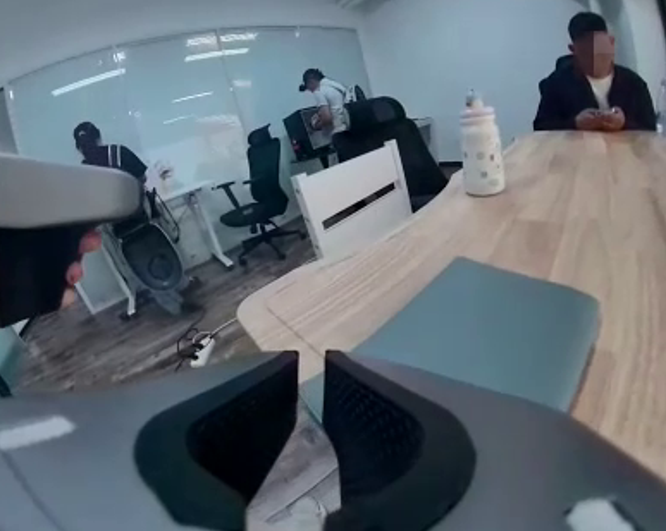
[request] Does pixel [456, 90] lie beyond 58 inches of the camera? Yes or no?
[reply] Yes
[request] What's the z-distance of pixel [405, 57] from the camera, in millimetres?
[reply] 2920 millimetres
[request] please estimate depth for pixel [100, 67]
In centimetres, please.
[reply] 144.1 centimetres
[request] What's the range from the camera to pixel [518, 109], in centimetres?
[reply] 232.5 centimetres
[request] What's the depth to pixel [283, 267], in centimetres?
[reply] 206.3 centimetres
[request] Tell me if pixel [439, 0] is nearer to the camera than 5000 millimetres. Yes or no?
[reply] Yes
